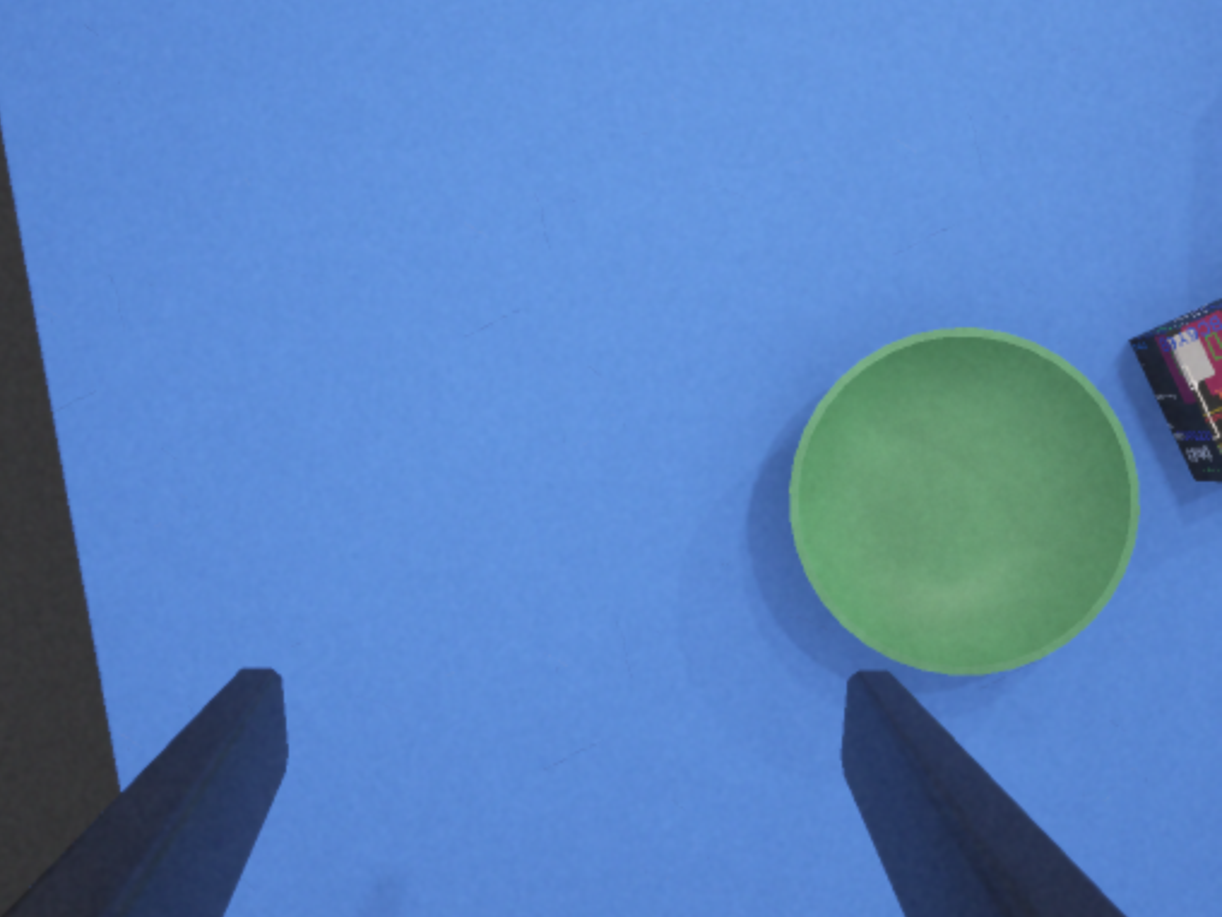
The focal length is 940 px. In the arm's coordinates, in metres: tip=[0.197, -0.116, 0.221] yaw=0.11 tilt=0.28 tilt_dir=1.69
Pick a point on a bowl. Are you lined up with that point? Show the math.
Bowl: pixel (965, 501)
Spot straight below the gripper: (566, 538)
Offset right in the picture ≈ 0.144 m
Offset up in the picture ≈ 0.014 m
Picture right, in the arm's axes = (cos(yaw), sin(yaw)) = (cos(0.11), sin(0.11)) = (0.994, 0.110)
Picture up, in the arm's axes = (-sin(yaw), cos(yaw)) = (-0.110, 0.994)
Move = offset right · picture right + offset up · picture up = 0.144 · (0.994, 0.110) + 0.014 · (-0.110, 0.994) = (0.142, 0.030) m
New position = tip + move = (0.197, -0.116) + (0.142, 0.030) = (0.339, -0.086) m
Distance to move = √(0.142² + 0.030²) = 0.145 m
Lined up (within 0.02 m)? 0.145 ≥ 0.02, so no
